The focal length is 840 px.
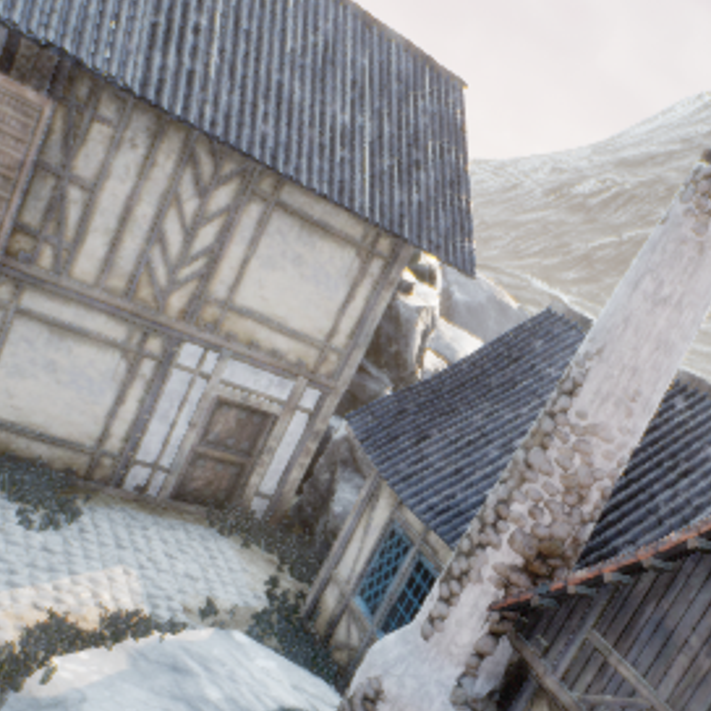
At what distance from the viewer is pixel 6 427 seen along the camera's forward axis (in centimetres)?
1346

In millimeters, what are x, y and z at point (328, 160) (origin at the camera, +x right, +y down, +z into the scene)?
(-299, -2870, 13813)

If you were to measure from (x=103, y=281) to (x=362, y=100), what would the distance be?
525 cm

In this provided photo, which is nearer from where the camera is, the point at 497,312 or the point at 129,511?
the point at 129,511

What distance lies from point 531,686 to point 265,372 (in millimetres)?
8337

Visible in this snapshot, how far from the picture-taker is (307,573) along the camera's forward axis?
14146mm

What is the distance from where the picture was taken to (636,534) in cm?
860

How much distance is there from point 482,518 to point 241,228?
7290 mm

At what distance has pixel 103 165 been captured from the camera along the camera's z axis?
12816 millimetres

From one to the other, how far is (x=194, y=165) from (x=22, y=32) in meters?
2.58

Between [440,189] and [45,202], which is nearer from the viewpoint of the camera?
[45,202]

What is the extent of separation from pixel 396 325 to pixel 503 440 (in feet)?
28.8

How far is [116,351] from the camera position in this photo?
539 inches

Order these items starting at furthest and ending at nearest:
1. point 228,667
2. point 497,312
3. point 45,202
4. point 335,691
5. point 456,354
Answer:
point 497,312 → point 456,354 → point 45,202 → point 335,691 → point 228,667

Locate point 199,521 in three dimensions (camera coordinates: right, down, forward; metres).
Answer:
(-2.61, 2.94, 14.80)

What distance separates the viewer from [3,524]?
1207 centimetres

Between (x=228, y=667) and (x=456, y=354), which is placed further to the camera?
(x=456, y=354)

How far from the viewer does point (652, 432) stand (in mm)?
9953

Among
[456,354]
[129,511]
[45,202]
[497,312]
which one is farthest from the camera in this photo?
[497,312]

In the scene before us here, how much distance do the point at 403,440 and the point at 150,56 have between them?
6.07 metres

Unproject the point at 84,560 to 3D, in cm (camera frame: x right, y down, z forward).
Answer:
(-366, 290, 1199)

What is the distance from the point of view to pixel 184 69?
42.0ft

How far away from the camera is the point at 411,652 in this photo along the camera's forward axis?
26.3 feet
